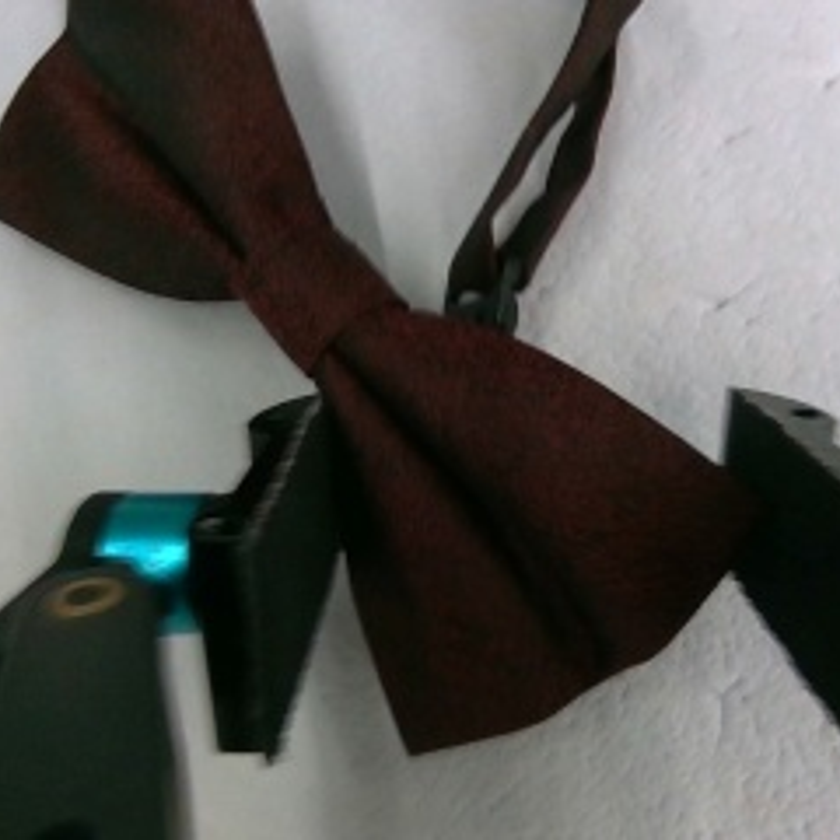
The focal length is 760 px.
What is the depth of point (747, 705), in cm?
11.4
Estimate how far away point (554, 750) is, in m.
0.114
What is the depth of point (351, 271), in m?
0.097
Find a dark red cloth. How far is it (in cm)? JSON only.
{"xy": [547, 523], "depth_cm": 8.7}
